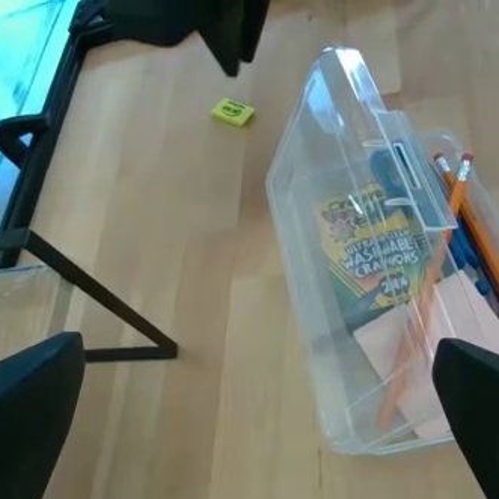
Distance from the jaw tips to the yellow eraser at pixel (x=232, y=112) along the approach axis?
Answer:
41.9 cm
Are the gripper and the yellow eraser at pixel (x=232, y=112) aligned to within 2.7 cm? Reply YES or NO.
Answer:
NO
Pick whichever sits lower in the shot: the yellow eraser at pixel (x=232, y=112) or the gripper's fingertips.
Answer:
the gripper's fingertips
